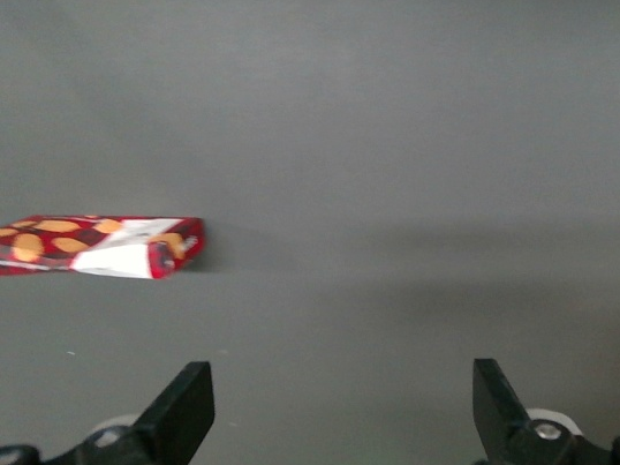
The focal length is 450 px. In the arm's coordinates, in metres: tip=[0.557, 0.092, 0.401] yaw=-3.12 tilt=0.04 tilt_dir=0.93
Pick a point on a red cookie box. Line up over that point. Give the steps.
Red cookie box: pixel (98, 246)
Spot straight below the gripper: (367, 200)
Offset right in the picture: about -0.296 m
Offset up in the picture: about -0.036 m
Picture right, in the arm's axes = (cos(yaw), sin(yaw)) = (cos(-3.12), sin(-3.12)) = (-1.000, -0.022)
Picture up, in the arm's axes = (-sin(yaw), cos(yaw)) = (0.022, -1.000)
Move = offset right * picture right + offset up * picture up = -0.296 * (-1.000, -0.022) + (-0.036) * (0.022, -1.000) = (0.295, 0.043) m
New position = tip + move = (0.557, 0.092) + (0.295, 0.043) = (0.852, 0.135) m
Length of the move = sqrt(0.295^2 + 0.043^2) = 0.298 m
Lined up already (within 0.02 m)? 0.298 >= 0.02, so no
